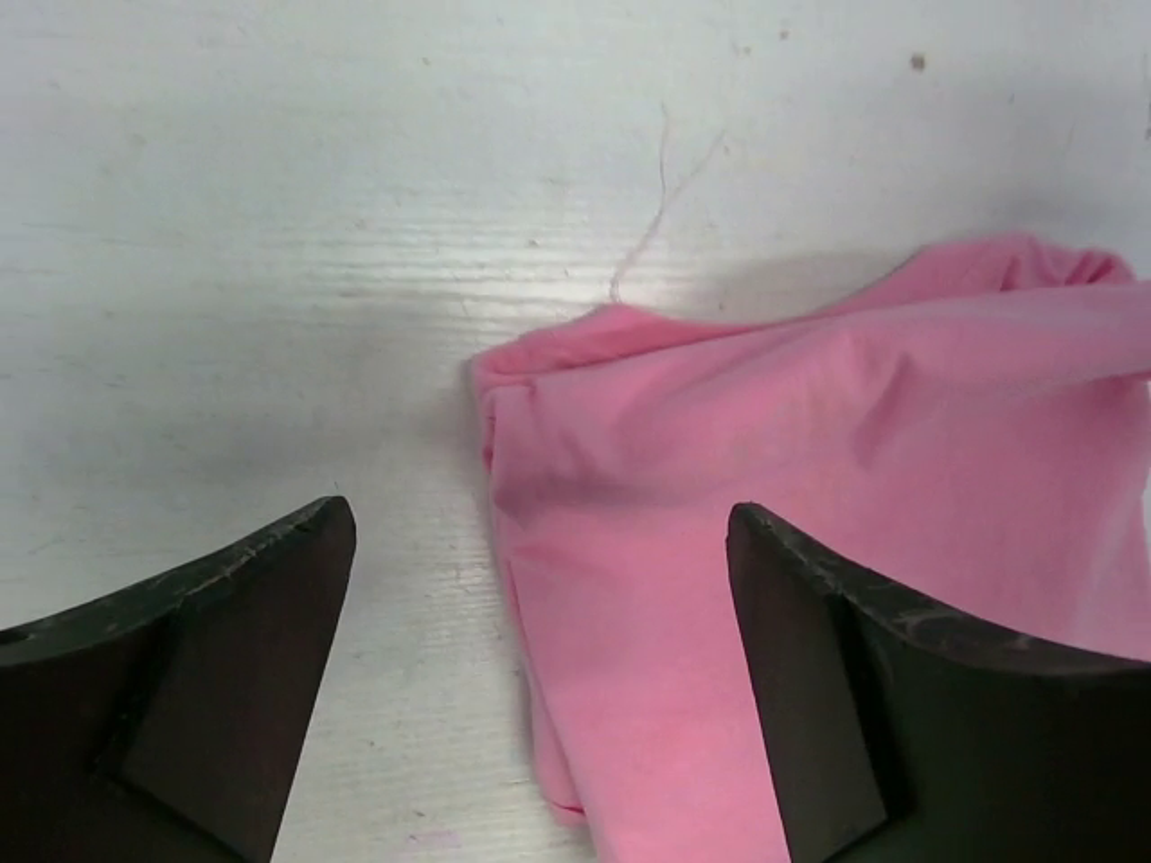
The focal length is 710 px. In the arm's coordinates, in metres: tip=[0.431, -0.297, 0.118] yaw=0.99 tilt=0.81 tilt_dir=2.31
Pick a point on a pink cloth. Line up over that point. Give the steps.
Pink cloth: at (948, 423)
Where the gripper would land: (474, 457)
Gap right in the picture: about 0.183 m
Gap up in the picture: about 0.010 m
Picture right, in the arm's axes = (cos(yaw), sin(yaw)) = (cos(0.99), sin(0.99)) = (0.549, 0.836)
Picture up, in the arm's axes = (-sin(yaw), cos(yaw)) = (-0.836, 0.549)
Move = gap right * picture right + gap up * picture up = 0.183 * (0.549, 0.836) + 0.010 * (-0.836, 0.549) = (0.092, 0.158) m
New position = tip + move = (0.431, -0.297) + (0.092, 0.158) = (0.523, -0.139) m
Distance to move = sqrt(0.092^2 + 0.158^2) = 0.183 m
Lined up already (within 0.02 m)? 0.183 >= 0.02, so no
